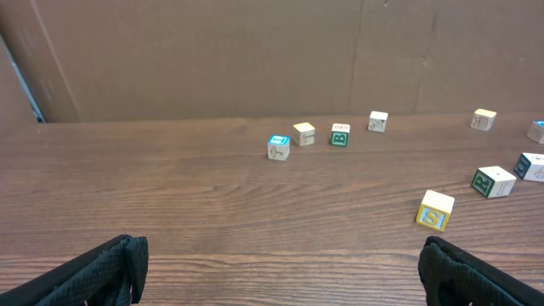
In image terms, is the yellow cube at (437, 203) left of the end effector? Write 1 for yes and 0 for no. 0
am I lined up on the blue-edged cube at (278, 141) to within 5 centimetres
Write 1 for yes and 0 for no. 0
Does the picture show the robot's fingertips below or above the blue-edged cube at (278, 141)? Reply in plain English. In the picture, the robot's fingertips are below the blue-edged cube at (278, 141).
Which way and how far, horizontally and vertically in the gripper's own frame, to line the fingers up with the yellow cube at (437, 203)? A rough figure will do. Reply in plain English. To line the gripper up with the yellow cube at (437, 203) in its own frame, it should move 19 centimetres right and 12 centimetres down.
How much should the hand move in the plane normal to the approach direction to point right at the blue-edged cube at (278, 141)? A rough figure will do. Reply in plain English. The sideways and vertical offset from the gripper's axis to the blue-edged cube at (278, 141) is 1 centimetre to the right and 11 centimetres down.
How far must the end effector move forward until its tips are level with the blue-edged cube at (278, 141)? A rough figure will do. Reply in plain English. Measured along the approach axis, the fingertips are short of the blue-edged cube at (278, 141) by 34 centimetres.
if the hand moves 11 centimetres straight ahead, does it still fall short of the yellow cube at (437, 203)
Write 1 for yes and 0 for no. 1
